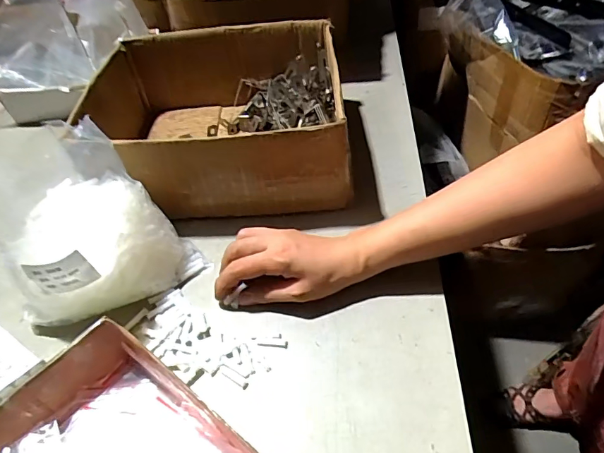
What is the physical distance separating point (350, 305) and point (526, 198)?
18.9 cm

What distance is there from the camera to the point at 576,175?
0.35 meters

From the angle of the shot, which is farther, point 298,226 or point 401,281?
point 298,226

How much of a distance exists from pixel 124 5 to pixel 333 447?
26.55 inches

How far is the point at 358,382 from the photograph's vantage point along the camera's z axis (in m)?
0.39

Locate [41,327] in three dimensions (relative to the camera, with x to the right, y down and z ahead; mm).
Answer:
(-270, 105, 455)

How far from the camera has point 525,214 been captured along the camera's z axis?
375 millimetres

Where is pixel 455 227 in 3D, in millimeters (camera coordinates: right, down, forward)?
(139, 1, 398)

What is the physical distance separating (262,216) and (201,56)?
0.28 meters

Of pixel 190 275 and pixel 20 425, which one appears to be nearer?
pixel 20 425

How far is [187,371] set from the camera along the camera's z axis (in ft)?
1.35

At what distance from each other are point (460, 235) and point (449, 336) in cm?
9.7

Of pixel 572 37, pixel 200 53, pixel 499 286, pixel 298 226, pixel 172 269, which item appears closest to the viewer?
pixel 172 269

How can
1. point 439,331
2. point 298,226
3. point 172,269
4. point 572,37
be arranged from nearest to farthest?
point 439,331
point 172,269
point 298,226
point 572,37

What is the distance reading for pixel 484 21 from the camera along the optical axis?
33.24 inches

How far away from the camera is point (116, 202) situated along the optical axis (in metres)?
0.45

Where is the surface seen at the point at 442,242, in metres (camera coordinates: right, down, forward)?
(0.130, 0.015, 0.408)

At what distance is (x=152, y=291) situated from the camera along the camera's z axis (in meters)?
0.46

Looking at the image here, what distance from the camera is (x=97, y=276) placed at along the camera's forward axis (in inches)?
16.03

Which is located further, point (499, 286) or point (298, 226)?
point (499, 286)

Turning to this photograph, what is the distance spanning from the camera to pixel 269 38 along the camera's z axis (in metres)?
0.63

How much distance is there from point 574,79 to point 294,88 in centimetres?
48.0

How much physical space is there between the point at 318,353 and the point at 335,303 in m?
0.05
